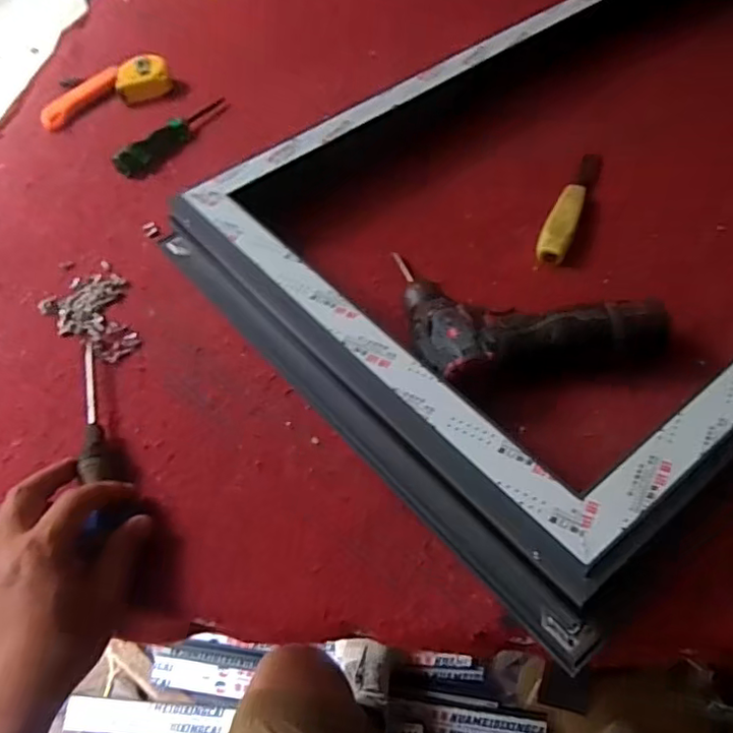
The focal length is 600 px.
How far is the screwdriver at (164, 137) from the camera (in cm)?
76.0
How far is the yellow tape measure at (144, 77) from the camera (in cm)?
83.2
